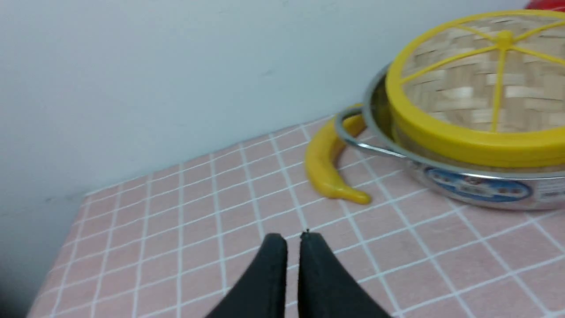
Input: Distance of the point at x=36, y=251 from the lens?
Output: approximately 61.5 centimeters
Input: In this picture, how far from the camera is the point at x=209, y=242?
Output: approximately 40.4 centimeters
Input: Work out how far the point at x=311, y=263 is from the camera's viewpoint.
Output: approximately 9.5 centimeters
Input: How far away does the point at x=44, y=80 sit from the point where this was shot?
Output: approximately 45.9 centimeters
Input: Need depth of the point at x=325, y=266 from the camera.
Output: approximately 9.3 centimeters
Input: Please verify whether the lens is less than 100 centimeters from the point at x=155, y=30. Return a boolean.
Output: true
